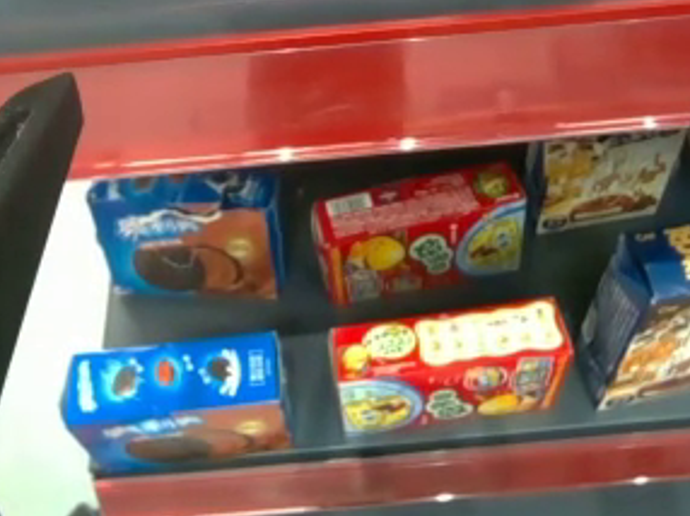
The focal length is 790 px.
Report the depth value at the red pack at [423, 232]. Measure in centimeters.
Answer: 56.3
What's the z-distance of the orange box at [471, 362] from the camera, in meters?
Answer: 0.474
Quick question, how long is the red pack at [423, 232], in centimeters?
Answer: 14.9
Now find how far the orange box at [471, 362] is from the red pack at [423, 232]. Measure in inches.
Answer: 4.5
